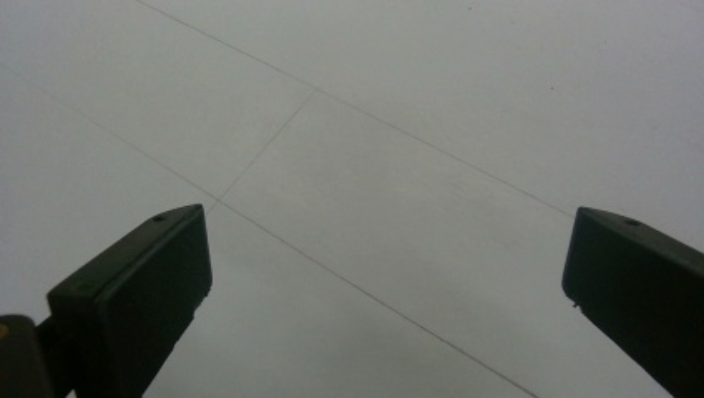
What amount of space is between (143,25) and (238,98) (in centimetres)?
9.9

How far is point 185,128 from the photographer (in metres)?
0.213

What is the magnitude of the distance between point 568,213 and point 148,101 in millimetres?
254

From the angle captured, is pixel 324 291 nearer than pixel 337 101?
Yes

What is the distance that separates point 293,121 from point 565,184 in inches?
6.35

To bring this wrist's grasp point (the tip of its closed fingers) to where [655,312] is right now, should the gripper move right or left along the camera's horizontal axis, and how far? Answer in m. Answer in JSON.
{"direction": "right", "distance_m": 0.049}

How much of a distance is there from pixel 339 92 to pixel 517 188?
0.121 meters

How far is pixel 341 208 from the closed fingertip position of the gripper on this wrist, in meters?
0.082

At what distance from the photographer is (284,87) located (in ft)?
0.750

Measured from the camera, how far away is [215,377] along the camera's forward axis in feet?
0.513

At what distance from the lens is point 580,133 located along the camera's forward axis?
21.9 centimetres

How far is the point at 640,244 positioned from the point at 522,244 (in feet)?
0.397

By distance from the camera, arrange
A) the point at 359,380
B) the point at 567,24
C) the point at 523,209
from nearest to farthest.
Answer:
1. the point at 359,380
2. the point at 523,209
3. the point at 567,24

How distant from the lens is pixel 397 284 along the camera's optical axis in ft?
0.578

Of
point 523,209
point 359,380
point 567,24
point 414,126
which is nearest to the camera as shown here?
point 359,380

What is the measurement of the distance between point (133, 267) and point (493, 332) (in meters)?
0.157

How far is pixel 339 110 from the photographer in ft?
0.727

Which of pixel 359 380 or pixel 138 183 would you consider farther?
pixel 138 183

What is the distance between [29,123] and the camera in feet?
0.692

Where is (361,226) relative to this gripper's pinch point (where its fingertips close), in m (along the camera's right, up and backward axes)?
(-0.004, -0.008, -0.077)

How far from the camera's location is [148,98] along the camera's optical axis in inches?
8.72

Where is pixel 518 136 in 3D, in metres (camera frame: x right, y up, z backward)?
(0.101, 0.037, -0.217)

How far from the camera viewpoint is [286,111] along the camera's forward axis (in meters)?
0.220

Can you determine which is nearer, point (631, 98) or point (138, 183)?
point (138, 183)

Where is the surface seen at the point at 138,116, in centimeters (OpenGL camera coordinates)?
(-12.8, 4.9, -21.6)

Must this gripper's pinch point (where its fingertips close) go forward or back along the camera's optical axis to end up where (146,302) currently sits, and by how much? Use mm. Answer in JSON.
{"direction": "back", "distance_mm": 47}

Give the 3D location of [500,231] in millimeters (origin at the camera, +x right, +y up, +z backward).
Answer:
(79, -17, -190)
